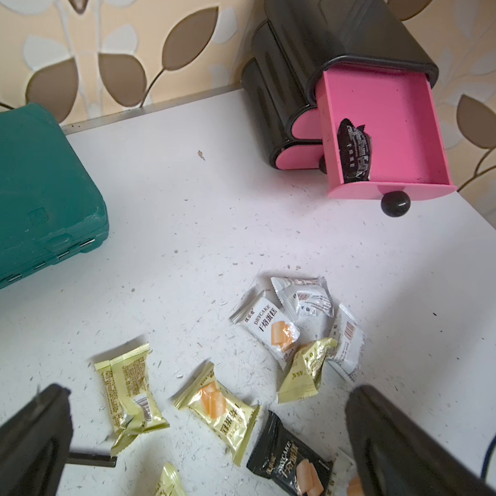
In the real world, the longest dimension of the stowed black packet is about 6.4 centimeters.
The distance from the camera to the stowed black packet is 33.9 centimeters.
